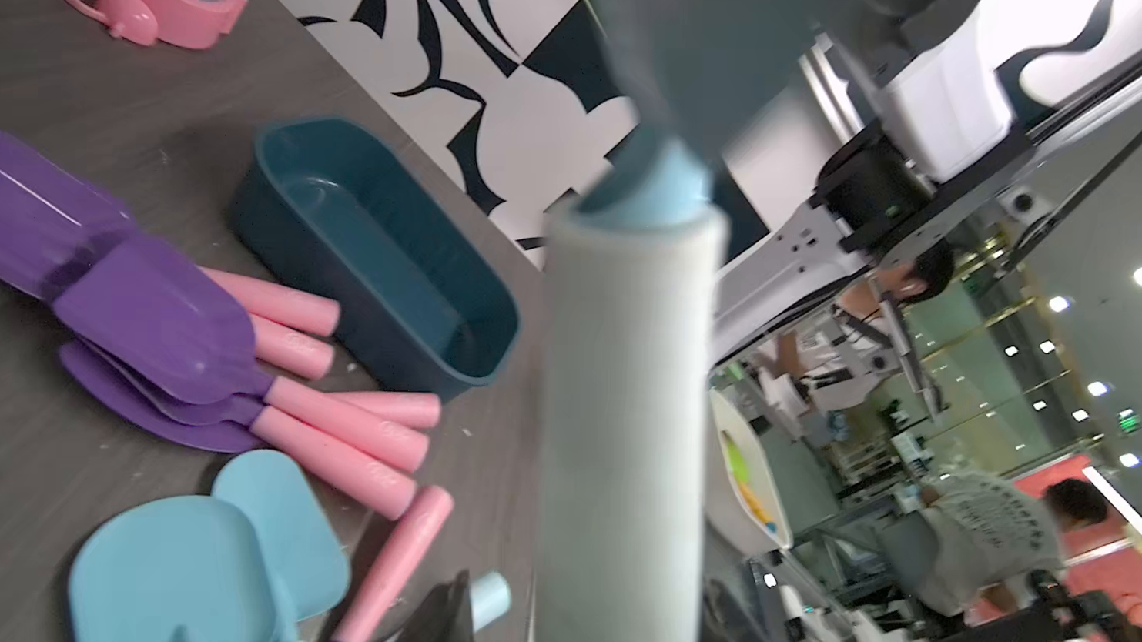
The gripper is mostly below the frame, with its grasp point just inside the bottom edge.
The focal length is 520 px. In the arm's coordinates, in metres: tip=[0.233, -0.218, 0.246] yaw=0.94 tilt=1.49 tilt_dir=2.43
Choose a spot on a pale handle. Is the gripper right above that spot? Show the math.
Pale handle: at (347, 468)
Going straight down, the gripper lands: below the picture
Offset right in the picture: about 0.015 m
Offset up in the picture: about 0.167 m
Picture right, in the arm's axes = (cos(yaw), sin(yaw)) = (cos(0.94), sin(0.94)) = (0.590, 0.808)
Picture up, in the arm's axes = (-sin(yaw), cos(yaw)) = (-0.808, 0.590)
Move = offset right * picture right + offset up * picture up = 0.015 * (0.590, 0.808) + 0.167 * (-0.808, 0.590) = (-0.126, 0.111) m
Target = tip + move = (0.233, -0.218) + (-0.126, 0.111) = (0.107, -0.107) m
Distance to move = sqrt((-0.126)^2 + 0.111^2) = 0.168 m
Lined up (within 0.02 m)? 0.168 >= 0.02, so no
